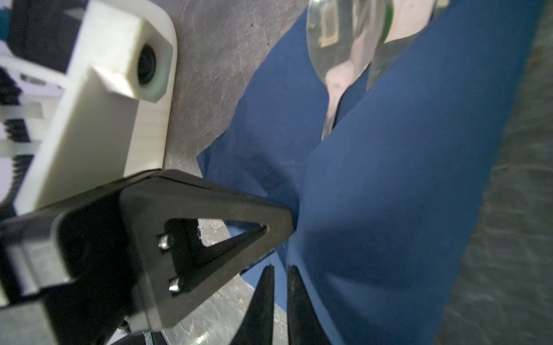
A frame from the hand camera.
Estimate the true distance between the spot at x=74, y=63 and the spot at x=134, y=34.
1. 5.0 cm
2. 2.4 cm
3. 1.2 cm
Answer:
2.
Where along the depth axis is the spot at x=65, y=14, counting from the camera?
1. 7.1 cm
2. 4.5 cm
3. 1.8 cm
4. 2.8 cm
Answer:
1.
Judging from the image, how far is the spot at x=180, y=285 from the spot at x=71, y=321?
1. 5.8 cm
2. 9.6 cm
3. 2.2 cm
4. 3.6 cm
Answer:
4.
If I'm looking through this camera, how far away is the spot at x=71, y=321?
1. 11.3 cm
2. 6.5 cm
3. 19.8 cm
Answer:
2.
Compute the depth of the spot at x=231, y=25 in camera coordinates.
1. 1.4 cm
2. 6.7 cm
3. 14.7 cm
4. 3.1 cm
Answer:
3.
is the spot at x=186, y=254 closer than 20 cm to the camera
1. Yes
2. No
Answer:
1.
